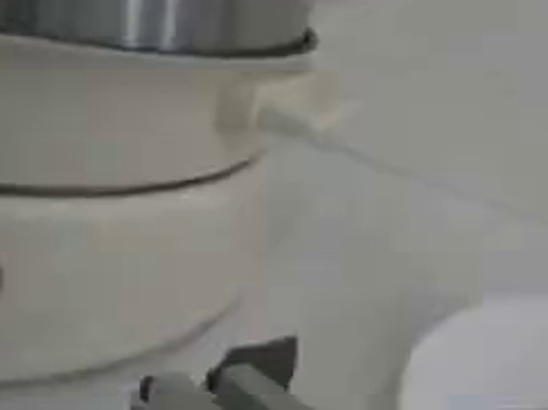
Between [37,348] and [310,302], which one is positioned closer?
[37,348]

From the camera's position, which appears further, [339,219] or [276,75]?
[339,219]

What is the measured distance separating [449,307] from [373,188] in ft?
0.60

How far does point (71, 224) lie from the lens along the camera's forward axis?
29.4 centimetres

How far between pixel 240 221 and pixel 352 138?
13.14 inches

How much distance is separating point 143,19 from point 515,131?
43.1cm

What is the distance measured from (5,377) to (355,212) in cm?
31.2

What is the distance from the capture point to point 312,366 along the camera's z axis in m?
0.38

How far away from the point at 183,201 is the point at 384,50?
37.3 centimetres

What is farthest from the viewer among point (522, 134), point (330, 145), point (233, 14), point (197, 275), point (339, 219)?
point (330, 145)

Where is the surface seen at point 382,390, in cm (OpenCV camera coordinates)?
(5.6, 9.4, 37.3)

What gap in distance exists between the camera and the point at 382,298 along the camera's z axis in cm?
45.9

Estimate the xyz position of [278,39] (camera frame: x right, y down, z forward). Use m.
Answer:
(0.003, -0.072, 0.323)

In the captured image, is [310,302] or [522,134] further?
[522,134]

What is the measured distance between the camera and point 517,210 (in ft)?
2.08

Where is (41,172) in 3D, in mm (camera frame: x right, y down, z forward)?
(-81, -12, 283)

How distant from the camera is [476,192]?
0.65 metres

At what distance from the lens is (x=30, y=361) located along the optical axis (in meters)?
0.31

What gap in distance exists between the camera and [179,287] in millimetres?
343

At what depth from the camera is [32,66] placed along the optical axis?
262 mm

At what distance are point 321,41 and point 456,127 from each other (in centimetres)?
14.5

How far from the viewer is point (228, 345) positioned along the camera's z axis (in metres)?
0.39

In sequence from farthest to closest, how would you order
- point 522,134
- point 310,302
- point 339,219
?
point 522,134 > point 339,219 > point 310,302
